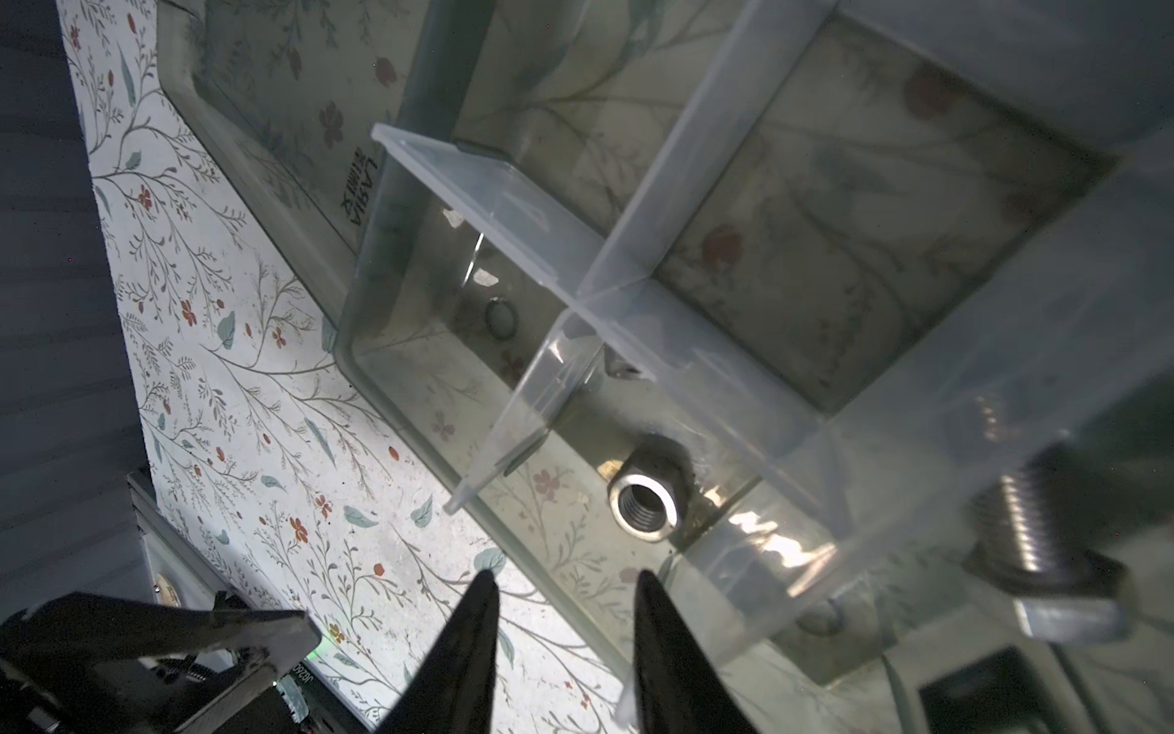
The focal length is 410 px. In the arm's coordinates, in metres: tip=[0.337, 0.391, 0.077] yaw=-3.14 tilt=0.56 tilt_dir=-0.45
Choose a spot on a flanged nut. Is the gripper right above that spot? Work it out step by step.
Flanged nut: at (646, 490)
Spot straight below the gripper: (633, 490)
Error right in the picture ≈ 0.002 m
Error up in the picture ≈ -0.004 m
Picture right, in the arm's axes = (cos(yaw), sin(yaw)) = (cos(-3.14), sin(-3.14)) = (-1.000, -0.002)
Picture up, in the arm's axes = (-sin(yaw), cos(yaw)) = (0.002, -1.000)
Move = error right * picture right + error up * picture up = 0.002 * (-1.000, -0.002) + (-0.004) * (0.002, -1.000) = (-0.002, 0.004) m
Target = tip + move = (0.337, 0.391) + (-0.002, 0.004) = (0.335, 0.395) m
Distance to move = sqrt((-0.002)^2 + 0.004^2) = 0.004 m
Lined up (within 0.02 m)? 0.004 < 0.02, so yes
